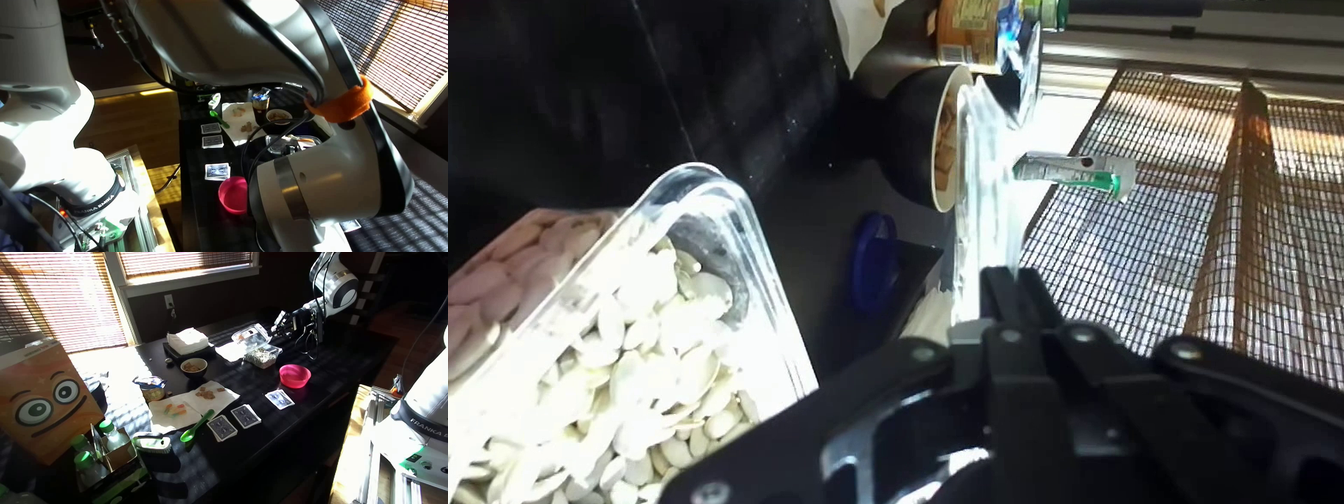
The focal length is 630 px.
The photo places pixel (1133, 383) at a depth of 0.3 ft.
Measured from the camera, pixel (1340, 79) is 8.4 ft away.
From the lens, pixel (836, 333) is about 1.7 ft away.
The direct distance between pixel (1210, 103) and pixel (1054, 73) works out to 2.2 ft.
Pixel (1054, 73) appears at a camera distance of 9.2 ft.
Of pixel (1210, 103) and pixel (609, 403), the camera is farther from pixel (1210, 103).
